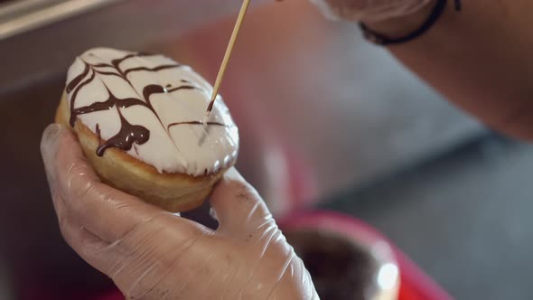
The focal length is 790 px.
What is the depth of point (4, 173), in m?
0.436
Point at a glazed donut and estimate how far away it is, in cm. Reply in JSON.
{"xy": [148, 126], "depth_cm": 34.9}
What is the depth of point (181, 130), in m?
0.353
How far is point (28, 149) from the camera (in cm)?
42.9
